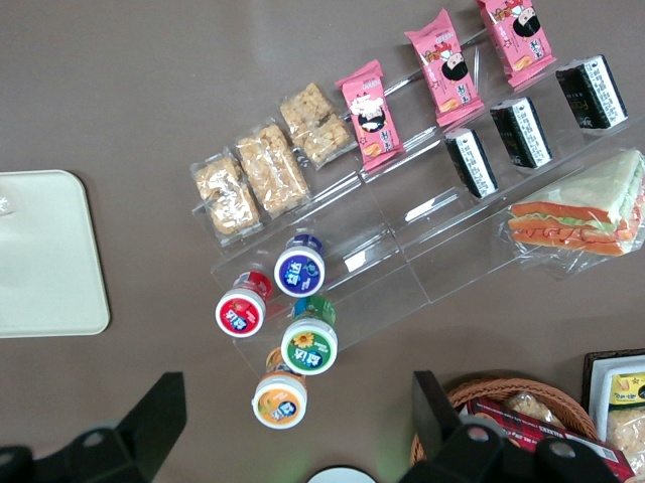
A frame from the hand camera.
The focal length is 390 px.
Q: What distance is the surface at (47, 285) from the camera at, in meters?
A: 0.618
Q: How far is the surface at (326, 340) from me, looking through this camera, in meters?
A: 0.378
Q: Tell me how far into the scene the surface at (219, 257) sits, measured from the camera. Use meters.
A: 0.598
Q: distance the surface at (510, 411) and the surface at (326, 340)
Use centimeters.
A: 39.5
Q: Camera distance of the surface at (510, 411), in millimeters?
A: 596
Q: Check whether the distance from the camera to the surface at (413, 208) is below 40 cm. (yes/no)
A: no
